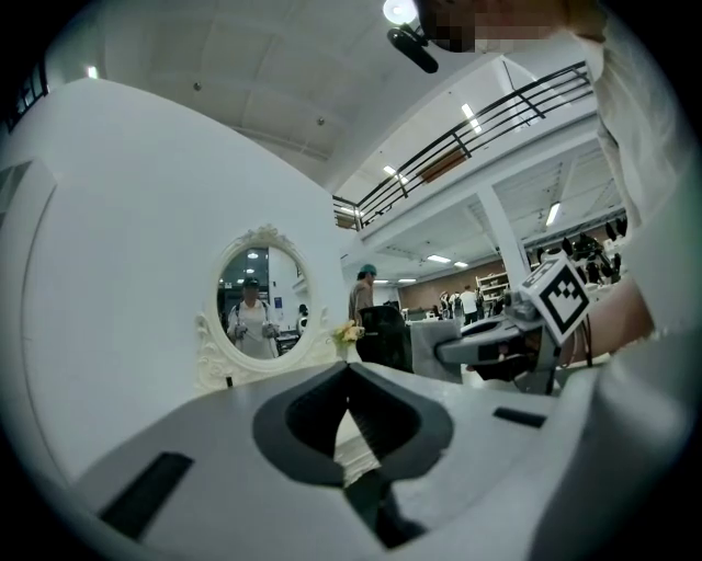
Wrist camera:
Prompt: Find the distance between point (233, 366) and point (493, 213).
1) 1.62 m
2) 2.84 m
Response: 2)

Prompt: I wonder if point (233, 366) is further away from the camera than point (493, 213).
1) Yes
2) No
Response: 2)

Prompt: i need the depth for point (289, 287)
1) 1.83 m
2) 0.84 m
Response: 2)

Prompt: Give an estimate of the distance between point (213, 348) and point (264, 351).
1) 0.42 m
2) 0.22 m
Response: 2)

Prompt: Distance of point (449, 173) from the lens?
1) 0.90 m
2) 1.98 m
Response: 2)

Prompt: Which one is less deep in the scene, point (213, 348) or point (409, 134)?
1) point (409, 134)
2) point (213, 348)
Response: 2)

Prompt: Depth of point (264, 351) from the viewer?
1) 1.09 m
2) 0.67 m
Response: 2)

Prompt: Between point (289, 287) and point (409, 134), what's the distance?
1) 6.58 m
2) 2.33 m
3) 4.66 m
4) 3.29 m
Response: 3)

